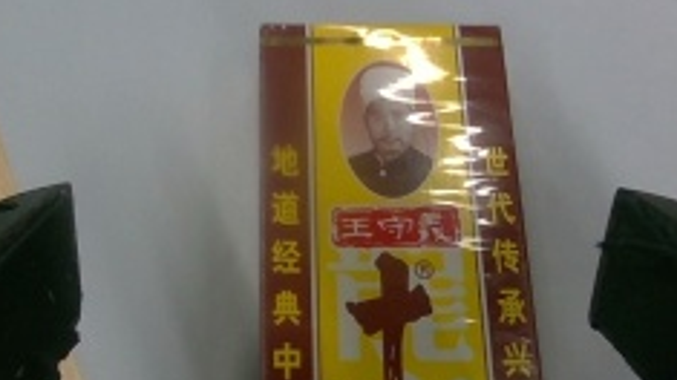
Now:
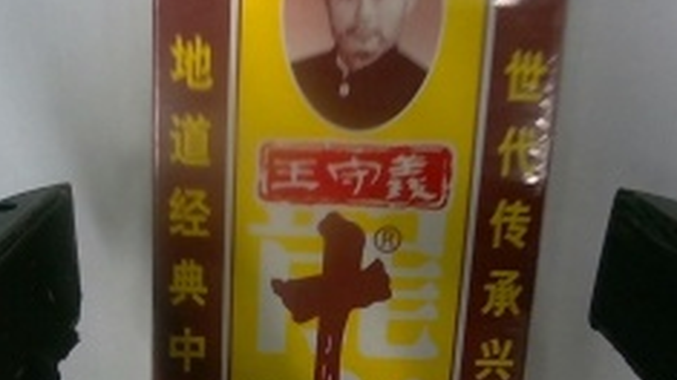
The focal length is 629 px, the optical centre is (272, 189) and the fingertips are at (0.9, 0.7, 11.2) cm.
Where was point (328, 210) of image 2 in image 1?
[380, 251]
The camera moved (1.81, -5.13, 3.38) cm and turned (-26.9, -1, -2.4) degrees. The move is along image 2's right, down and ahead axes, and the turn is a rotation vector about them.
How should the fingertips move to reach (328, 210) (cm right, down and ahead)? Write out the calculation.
Match in image 1: (380, 251)
Lens distortion: small
Corrected for the turn = (380, 251) rotated by (26.9, 1, 2.4) degrees = (403, -51)
Shift in y = -51 - 210 = -261 px
Pixels from centre = -51 - 189 = -240 px
Depth = (focal length * move down - pixels from centre * move ahead) / shift = (629 * (-5.13) - (-240) * 3.38) / (-261) = (-3226.77 - (-811.2)) / (-261) = -2415.57 / (-261) = 9.3 cm
Right of the camera = (x - centre x) * depth / focal length = (328 - 272) * 9.3 / 629 = 0.8 cm
Down from the camera = (y - centre y) * depth / focal length = (210 - 189) * 9.3 / 629 = 0.3 cm
From the fingertips = (right, down, depth) - fingertips = (0.8, 0.3, 9.3) - (0.9, 0.7, 11.2) = (-0.1, -0.4, -1.9) cm
If I closed now, would that point be between the fingertips? yes
